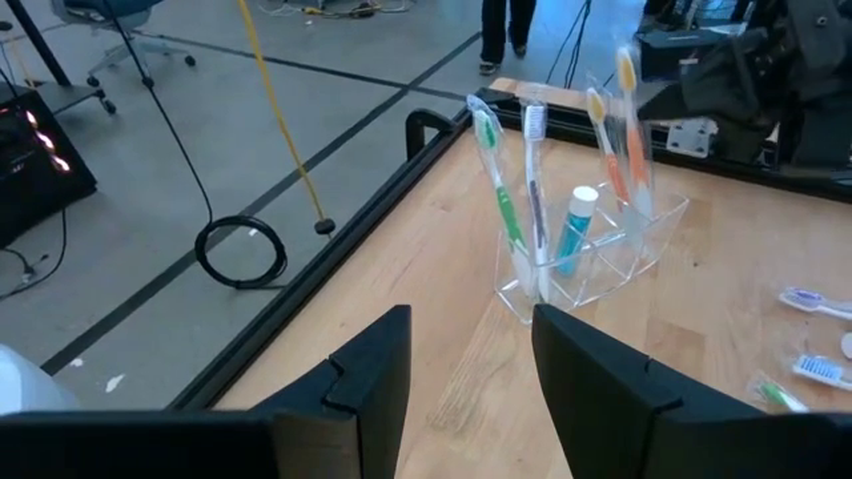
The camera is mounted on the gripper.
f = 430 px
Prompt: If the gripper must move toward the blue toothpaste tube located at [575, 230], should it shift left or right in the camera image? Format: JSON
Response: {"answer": "right"}

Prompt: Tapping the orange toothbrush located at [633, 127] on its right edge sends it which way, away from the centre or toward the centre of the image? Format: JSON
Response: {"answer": "toward the centre"}

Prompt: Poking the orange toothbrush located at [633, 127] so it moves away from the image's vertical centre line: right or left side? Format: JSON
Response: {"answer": "left"}

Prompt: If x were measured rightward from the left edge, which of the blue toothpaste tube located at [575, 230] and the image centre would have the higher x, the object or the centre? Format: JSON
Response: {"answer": "the object"}

